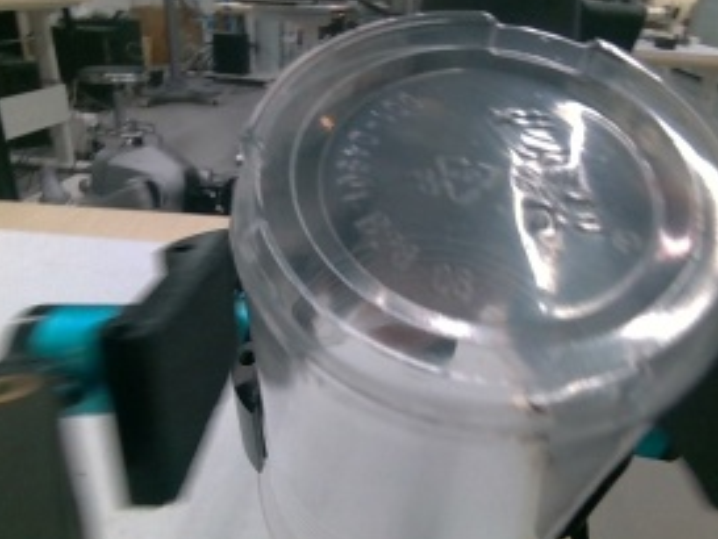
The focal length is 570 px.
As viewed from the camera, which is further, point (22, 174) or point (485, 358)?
point (22, 174)

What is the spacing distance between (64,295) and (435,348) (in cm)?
43.2

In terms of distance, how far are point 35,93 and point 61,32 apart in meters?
1.037

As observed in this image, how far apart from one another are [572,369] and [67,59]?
3.573m

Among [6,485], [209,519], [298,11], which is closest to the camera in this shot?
[6,485]

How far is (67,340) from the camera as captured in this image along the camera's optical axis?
0.083 meters

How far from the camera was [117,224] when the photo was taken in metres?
0.576

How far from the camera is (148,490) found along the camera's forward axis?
0.268 feet

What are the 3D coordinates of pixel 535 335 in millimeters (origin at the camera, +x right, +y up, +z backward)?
(22, -8, -70)

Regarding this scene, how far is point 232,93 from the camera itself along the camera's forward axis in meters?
4.554

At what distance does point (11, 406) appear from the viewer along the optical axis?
0.210 feet

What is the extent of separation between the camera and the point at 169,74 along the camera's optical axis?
14.239 ft

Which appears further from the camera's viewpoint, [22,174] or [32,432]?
[22,174]

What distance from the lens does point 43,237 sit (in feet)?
1.714

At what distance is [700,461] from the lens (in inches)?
3.35

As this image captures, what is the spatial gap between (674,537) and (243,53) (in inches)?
184.61

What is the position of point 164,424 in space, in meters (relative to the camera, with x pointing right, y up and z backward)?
(-0.026, -0.021, -0.078)

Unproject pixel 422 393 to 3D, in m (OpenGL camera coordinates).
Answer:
(0.007, -0.014, -0.067)

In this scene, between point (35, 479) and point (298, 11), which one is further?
point (298, 11)

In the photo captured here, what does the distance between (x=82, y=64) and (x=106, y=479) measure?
3.417m

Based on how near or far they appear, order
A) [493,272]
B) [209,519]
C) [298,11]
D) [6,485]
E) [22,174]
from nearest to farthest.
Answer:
1. [6,485]
2. [493,272]
3. [209,519]
4. [22,174]
5. [298,11]

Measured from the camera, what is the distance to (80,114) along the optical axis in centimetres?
283.2

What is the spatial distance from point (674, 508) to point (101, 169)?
6.196ft
